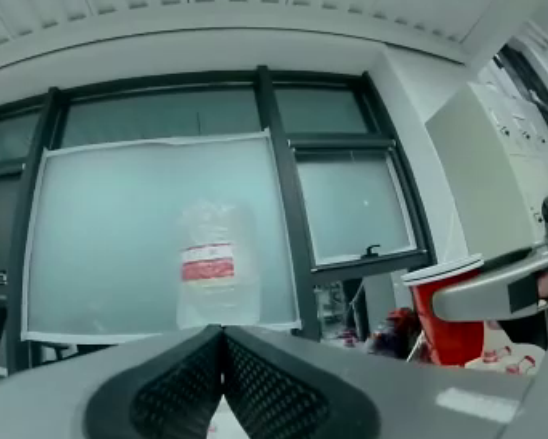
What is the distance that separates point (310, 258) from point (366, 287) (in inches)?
24.81

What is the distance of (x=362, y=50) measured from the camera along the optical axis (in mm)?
1670

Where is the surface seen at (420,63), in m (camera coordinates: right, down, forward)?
(1.313, -1.291, 1.773)

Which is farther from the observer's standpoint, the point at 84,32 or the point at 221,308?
the point at 84,32

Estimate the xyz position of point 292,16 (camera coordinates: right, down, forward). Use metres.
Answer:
(0.202, -1.457, 1.463)

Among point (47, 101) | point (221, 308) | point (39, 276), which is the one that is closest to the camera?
point (221, 308)

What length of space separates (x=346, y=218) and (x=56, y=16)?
2.472m

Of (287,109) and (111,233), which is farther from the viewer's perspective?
(287,109)

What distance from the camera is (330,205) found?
153.8 cm

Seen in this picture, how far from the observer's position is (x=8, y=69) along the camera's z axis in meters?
0.920

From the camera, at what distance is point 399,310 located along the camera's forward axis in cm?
164.8

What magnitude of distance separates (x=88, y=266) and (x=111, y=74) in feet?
4.656

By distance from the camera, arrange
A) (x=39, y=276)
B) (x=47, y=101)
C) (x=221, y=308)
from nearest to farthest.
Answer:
(x=221, y=308), (x=39, y=276), (x=47, y=101)

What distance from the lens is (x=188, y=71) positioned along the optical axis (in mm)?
1558

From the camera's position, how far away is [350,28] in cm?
158.6

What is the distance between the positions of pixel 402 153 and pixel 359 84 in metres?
0.759

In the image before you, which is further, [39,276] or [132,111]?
[132,111]

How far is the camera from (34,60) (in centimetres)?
98.4

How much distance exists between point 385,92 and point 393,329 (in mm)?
1735

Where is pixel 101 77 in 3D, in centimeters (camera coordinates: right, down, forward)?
(-124.9, -109.0, 134.8)

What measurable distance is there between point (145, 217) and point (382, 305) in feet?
5.588

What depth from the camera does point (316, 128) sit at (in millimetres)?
1805

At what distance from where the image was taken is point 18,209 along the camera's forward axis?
3.171 ft
